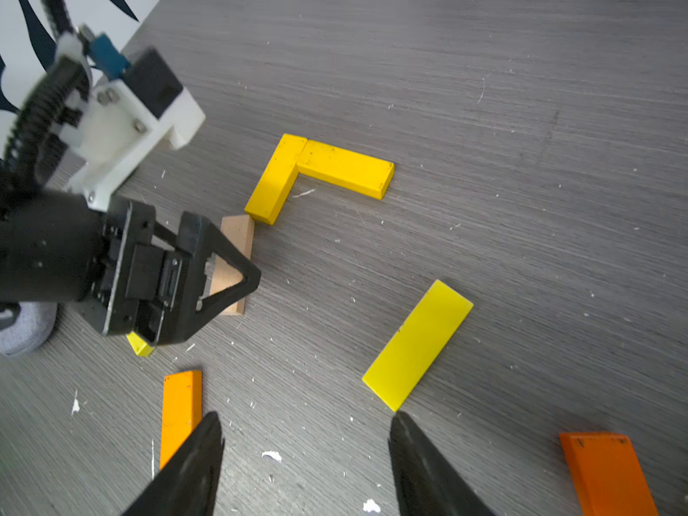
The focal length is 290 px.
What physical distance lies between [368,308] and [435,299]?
5.2 cm

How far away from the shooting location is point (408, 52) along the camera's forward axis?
32.8 centimetres

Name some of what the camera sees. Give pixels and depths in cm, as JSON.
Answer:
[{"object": "orange block", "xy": [180, 411], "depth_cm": 21.9}, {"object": "lime-yellow block", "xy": [419, 344], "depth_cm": 20.9}]

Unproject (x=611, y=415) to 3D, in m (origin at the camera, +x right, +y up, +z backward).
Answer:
(0.159, -0.088, -0.193)

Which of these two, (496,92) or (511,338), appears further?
(496,92)

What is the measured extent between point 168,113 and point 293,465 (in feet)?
0.771

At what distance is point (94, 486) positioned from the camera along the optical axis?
225 millimetres

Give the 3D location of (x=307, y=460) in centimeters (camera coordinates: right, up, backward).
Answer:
(-2.8, -13.8, -20.8)

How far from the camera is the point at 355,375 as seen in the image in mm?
222

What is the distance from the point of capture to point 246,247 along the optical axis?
0.262 m

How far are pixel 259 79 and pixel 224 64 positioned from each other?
0.073 metres

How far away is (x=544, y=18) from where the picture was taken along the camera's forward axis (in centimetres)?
31.0

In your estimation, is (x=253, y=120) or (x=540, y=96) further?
(x=253, y=120)

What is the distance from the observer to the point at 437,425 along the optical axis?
0.204 meters

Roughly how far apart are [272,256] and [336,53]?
24.9 centimetres

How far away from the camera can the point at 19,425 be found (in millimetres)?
256

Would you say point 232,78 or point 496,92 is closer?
point 496,92

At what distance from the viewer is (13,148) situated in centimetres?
11.1
